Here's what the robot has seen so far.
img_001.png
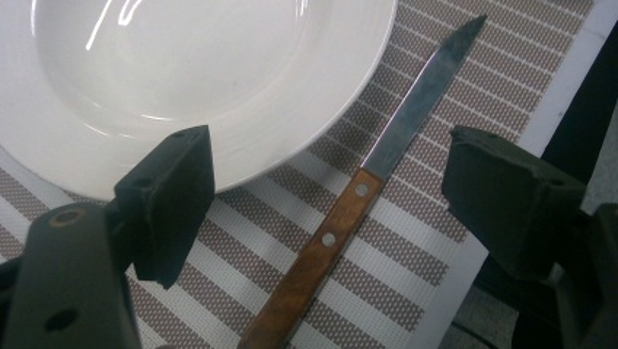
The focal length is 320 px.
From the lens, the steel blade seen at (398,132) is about 6 inches away.
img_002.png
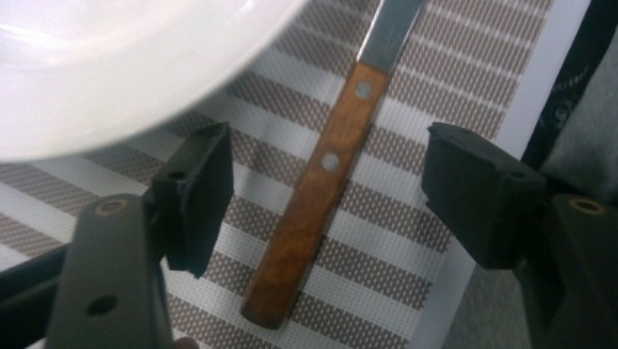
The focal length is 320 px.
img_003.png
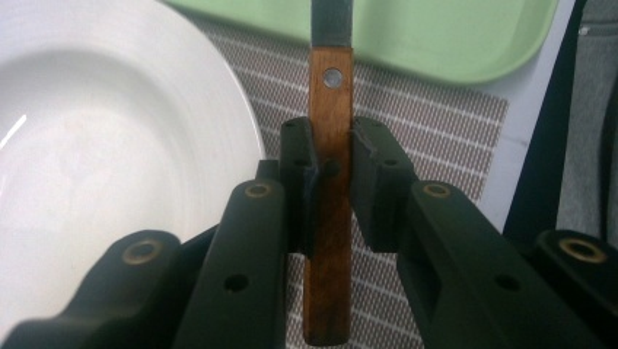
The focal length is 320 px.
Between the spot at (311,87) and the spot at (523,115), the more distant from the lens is the spot at (523,115).
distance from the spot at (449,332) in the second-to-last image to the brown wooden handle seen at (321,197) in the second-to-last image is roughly 3 inches
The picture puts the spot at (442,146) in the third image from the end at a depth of 6 inches.
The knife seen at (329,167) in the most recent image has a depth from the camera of 4 inches.
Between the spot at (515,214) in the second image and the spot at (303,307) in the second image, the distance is 3 inches.
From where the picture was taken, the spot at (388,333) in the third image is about 5 inches away.
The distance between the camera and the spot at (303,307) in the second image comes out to 5 inches.
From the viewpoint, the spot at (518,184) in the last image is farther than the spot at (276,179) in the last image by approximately 2 inches.
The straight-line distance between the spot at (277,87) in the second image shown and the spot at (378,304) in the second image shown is 4 inches.
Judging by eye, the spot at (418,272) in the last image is 3 inches from the camera.
